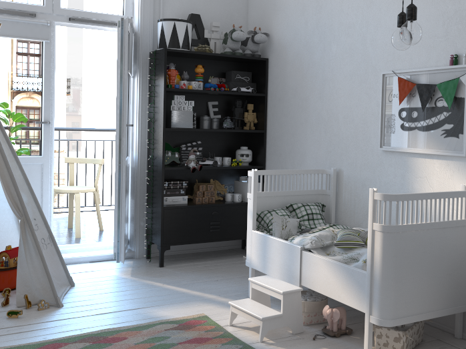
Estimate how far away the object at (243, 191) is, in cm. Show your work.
Opposite edges: (243, 176), (243, 201)
True size: about 21.9 cm
Size in the image = 201 - 176 = 25 px
Focal length: about 590 px
Distance = focal length * true size / size in the image = 590 * 21.9 / 25 = 516.8 cm
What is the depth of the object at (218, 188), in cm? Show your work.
Opposite edges: (195, 184), (227, 191)
True size: about 27.2 cm
Size in the image = sqrt((227 - 195)^2 + (191 - 184)^2) = 33 px
Distance = focal length * true size / size in the image = 590 * 27.2 / 33 = 486.3 cm
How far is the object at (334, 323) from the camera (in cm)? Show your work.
Opposite edges: (336, 307), (336, 337)
True size: about 16.3 cm
Size in the image = 337 - 307 = 30 px
Distance = focal length * true size / size in the image = 590 * 16.3 / 30 = 320.6 cm
